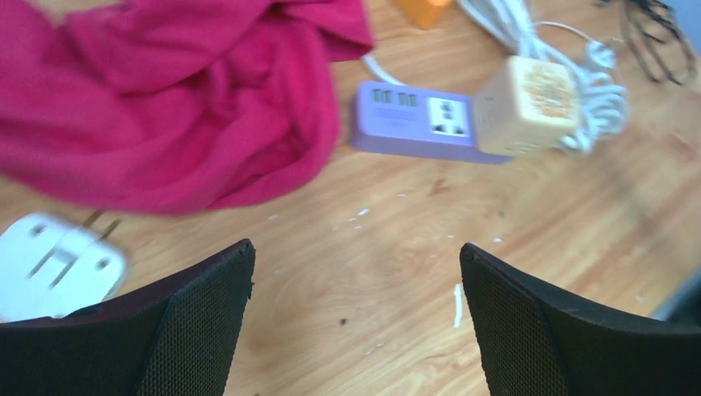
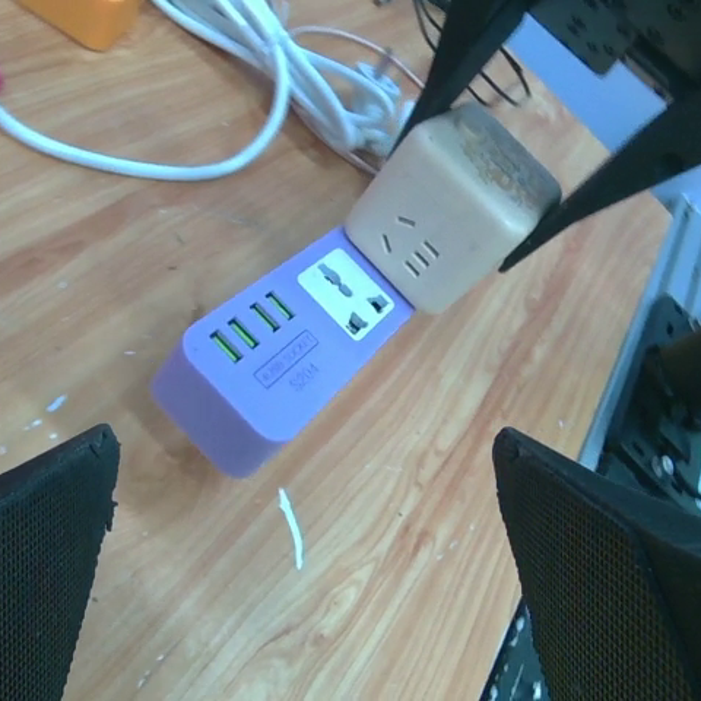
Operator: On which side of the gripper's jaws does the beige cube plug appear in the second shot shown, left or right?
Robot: Right.
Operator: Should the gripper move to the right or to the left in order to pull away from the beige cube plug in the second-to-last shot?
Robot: Left.
